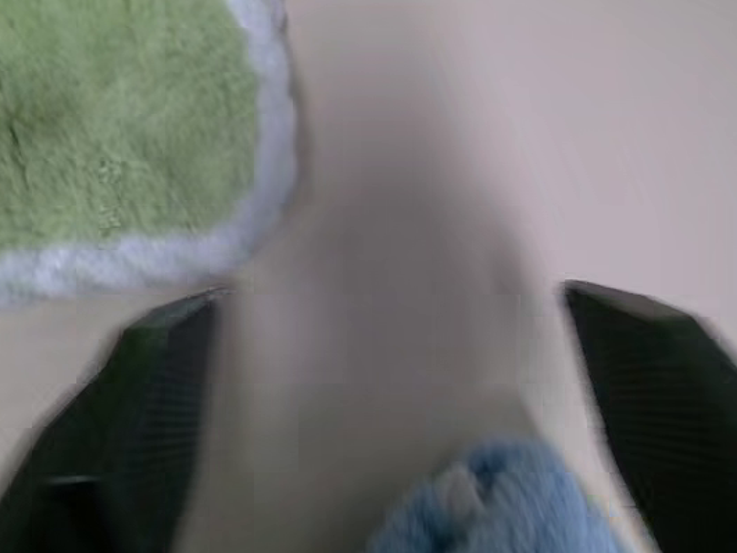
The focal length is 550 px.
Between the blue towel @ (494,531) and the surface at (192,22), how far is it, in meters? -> 0.104 meters.
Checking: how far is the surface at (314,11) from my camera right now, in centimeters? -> 12.3 centimeters.
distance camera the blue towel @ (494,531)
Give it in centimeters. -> 8.3 centimeters.
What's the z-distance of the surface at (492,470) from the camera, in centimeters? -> 9.2 centimeters.
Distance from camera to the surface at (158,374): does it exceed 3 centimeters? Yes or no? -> Yes.
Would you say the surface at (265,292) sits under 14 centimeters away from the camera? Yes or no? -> Yes.
